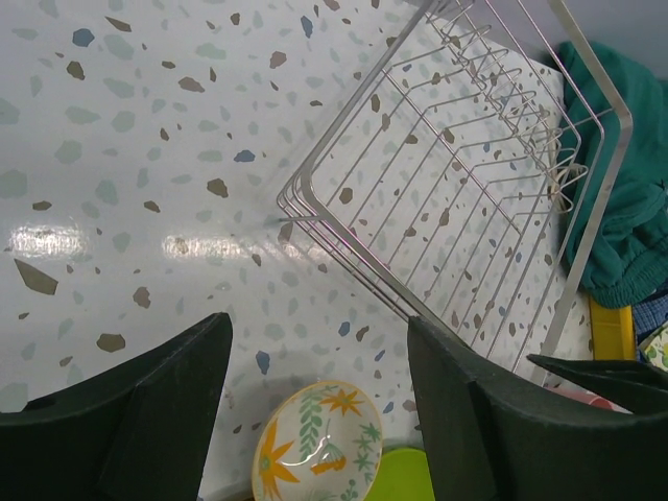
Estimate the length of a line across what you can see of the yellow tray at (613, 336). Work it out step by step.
Real size ≈ 5.9 cm
Edges: (592, 330), (633, 327)
Apparent size = √((633 - 592)² + (330 - 327)²) = 41 px
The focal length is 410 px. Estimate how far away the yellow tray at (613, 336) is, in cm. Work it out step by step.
Depth = focal length · real size / apparent size = 410 · 5.9 / 41 = 59.0 cm
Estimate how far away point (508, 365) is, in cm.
54.3
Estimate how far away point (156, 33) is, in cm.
33.0
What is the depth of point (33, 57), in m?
0.286
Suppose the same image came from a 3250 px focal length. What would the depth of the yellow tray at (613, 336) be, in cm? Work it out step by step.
Depth = focal length · real size / apparent size = 3250 · 5.9 / 41 = 467.7 cm
